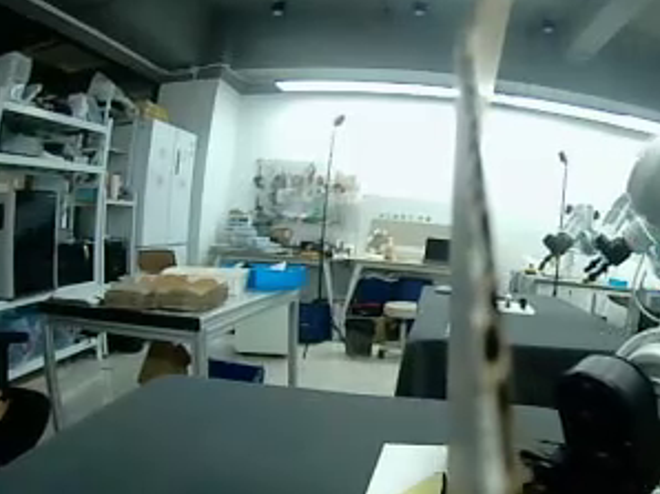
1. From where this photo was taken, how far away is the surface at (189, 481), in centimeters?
~43.0 cm
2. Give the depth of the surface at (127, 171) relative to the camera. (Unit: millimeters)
~3518 mm
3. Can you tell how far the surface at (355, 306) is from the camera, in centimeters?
~408.5 cm
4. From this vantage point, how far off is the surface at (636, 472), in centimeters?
~22.7 cm
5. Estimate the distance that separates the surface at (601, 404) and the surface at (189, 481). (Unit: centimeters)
~40.1 cm
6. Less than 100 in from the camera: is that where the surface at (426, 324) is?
yes
